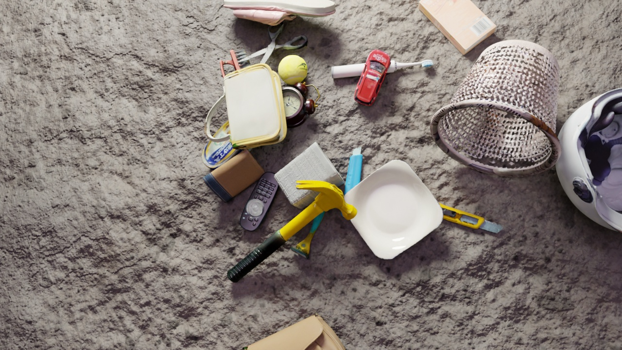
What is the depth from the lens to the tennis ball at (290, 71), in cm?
100.1
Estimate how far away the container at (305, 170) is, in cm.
92.9
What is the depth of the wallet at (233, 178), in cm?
96.0
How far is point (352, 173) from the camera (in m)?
0.94
